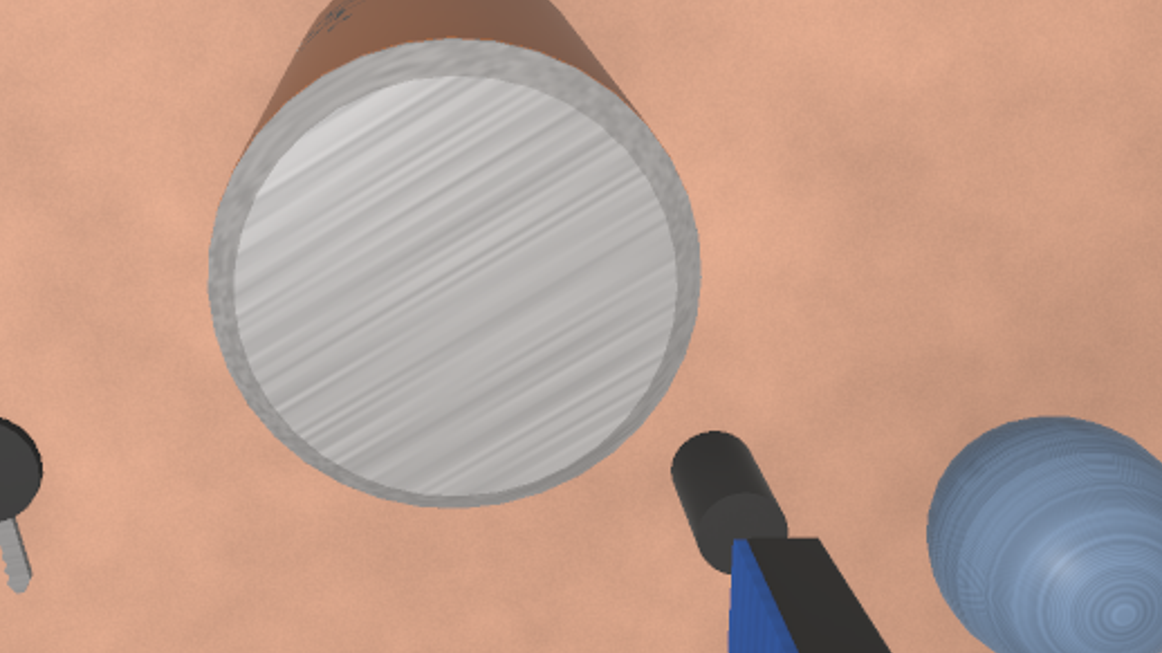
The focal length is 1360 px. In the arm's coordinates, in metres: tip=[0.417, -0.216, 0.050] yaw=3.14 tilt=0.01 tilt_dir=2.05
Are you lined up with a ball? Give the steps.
Ball: pixel (1066, 548)
Spot straight below the gripper: (350, 372)
Offset right in the image: about 0.137 m
Offset up in the image: about -0.070 m
Image right, in the arm's axes = (cos(yaw), sin(yaw)) = (cos(3.14), sin(3.14)) = (-1.000, 0.002)
Image up, in the arm's axes = (-sin(yaw), cos(yaw)) = (-0.002, -1.000)
Move = offset right * image right + offset up * image up = 0.137 * (-1.000, 0.002) + (-0.070) * (-0.002, -1.000) = (-0.137, 0.070) m
Goal = tip + move = (0.417, -0.216) + (-0.137, 0.070) = (0.280, -0.146) m
Distance to move = sqrt((-0.137)^2 + 0.070^2) = 0.154 m
Lined up (within 0.02 m)? 0.154 >= 0.02, so no
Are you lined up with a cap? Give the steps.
Cap: pixel (723, 497)
Spot straight below the gripper: (350, 372)
Offset right in the image: about 0.073 m
Offset up in the image: about -0.068 m
Image right, in the arm's axes = (cos(yaw), sin(yaw)) = (cos(3.14), sin(3.14)) = (-1.000, 0.002)
Image up, in the arm's axes = (-sin(yaw), cos(yaw)) = (-0.002, -1.000)
Move = offset right * image right + offset up * image up = 0.073 * (-1.000, 0.002) + (-0.068) * (-0.002, -1.000) = (-0.073, 0.068) m
Goal = tip + move = (0.417, -0.216) + (-0.073, 0.068) = (0.344, -0.148) m
Distance to move = sqrt((-0.073)^2 + 0.068^2) = 0.100 m
Lined up (within 0.02 m)? 0.100 >= 0.02, so no
